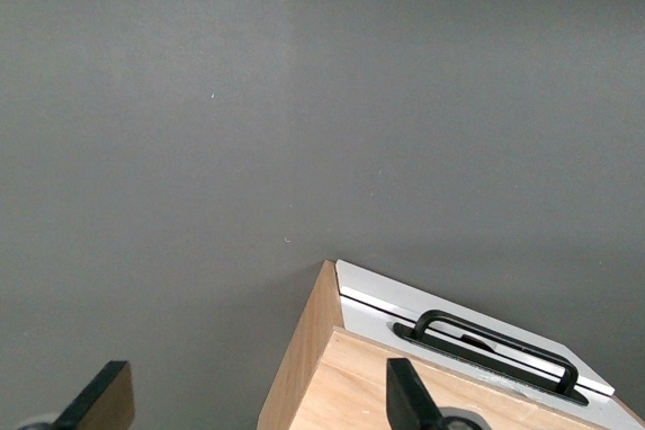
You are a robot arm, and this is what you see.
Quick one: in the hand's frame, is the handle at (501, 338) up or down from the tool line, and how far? down 70 mm
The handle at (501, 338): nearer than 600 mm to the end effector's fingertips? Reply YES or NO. YES
